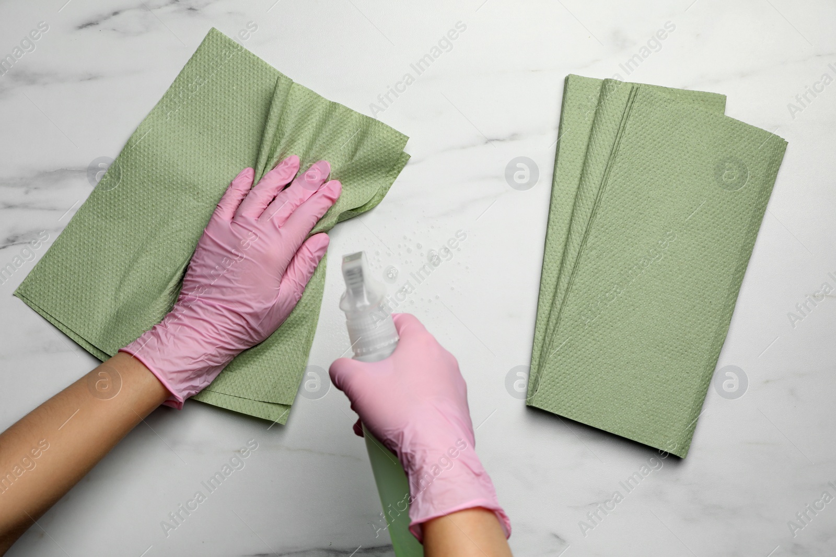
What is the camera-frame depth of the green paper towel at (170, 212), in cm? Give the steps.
Opposite edges: (265, 62), (100, 360)
Physical size across the line of sight ≈ 22.5 cm
Apparent size = sqrt((265 - 100)^2 + (360 - 62)^2) = 341 px
Focal length ≈ 920 px
Depth = focal length * physical size / apparent size = 920 * 22.5 / 341 = 60.7 cm
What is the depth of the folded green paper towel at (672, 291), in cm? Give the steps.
Opposite edges: (708, 96), (602, 428)
Physical size across the line of sight ≈ 23.0 cm
Apparent size = sqrt((708 - 602)^2 + (428 - 96)^2) = 349 px
Depth = focal length * physical size / apparent size = 920 * 23.0 / 349 = 60.6 cm
